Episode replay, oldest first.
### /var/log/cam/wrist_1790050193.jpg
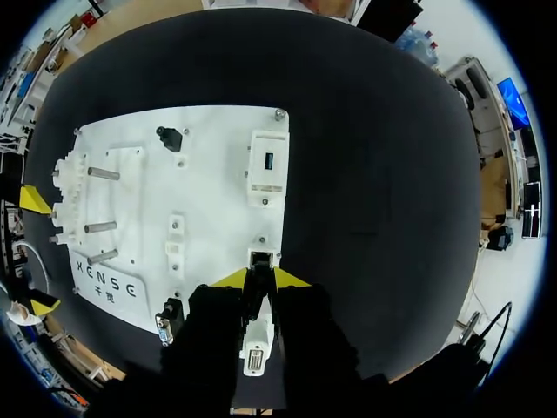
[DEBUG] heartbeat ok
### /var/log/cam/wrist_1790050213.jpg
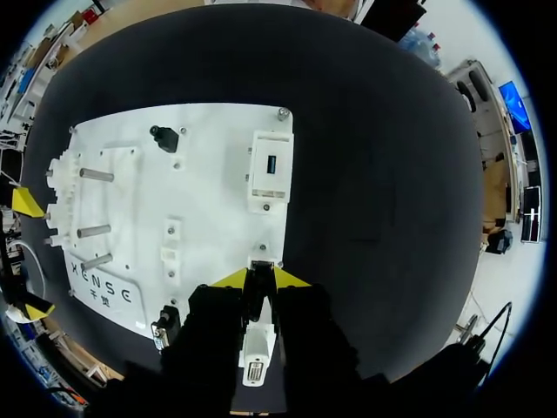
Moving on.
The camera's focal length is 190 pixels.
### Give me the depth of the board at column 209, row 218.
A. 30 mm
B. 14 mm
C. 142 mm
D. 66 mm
C. 142 mm

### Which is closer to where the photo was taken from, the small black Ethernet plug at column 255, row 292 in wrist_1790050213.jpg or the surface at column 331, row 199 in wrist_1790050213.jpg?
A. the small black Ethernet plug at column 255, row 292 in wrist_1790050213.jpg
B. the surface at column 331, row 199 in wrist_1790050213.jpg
A. the small black Ethernet plug at column 255, row 292 in wrist_1790050213.jpg

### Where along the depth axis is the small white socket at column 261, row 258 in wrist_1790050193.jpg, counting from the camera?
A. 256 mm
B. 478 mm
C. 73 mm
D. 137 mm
D. 137 mm

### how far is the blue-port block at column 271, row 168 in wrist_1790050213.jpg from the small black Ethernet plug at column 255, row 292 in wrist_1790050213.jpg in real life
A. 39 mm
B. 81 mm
B. 81 mm

